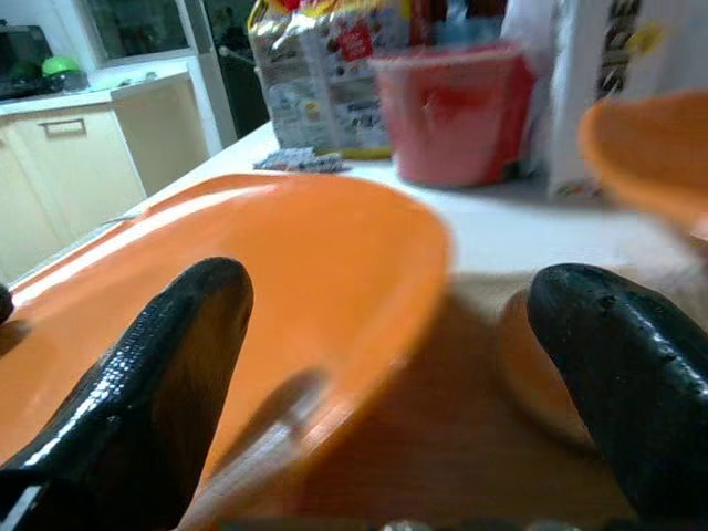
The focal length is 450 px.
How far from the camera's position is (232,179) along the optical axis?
0.833 ft

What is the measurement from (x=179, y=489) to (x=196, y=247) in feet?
0.54

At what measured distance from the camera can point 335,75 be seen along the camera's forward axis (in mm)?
356

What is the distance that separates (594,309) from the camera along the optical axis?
0.258ft

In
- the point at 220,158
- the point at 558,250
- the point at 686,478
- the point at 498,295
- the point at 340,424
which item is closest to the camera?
the point at 686,478

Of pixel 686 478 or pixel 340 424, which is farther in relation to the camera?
pixel 340 424

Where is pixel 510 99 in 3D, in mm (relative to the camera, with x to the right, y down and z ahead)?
(89, -93, 254)

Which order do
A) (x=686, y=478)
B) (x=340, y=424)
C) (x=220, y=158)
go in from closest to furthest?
(x=686, y=478) < (x=340, y=424) < (x=220, y=158)

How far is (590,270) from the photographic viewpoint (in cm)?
8.8

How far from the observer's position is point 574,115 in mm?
226

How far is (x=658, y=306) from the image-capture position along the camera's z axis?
0.07 meters

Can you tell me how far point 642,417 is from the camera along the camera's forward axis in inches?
2.68

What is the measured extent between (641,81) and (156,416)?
0.25 metres

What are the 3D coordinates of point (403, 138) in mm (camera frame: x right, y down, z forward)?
(32, -82, 296)

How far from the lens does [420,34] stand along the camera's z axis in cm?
34.6

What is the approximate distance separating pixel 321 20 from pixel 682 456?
360 millimetres

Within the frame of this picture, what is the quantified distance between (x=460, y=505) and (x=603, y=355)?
0.161 ft

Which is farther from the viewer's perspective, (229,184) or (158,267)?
(229,184)

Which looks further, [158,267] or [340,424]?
[158,267]

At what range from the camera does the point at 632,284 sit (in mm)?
79

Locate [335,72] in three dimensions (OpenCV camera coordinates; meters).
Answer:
(-0.015, -0.151, 0.355)

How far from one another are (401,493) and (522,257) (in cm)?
13.2

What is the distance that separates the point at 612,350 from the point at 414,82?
0.734 ft
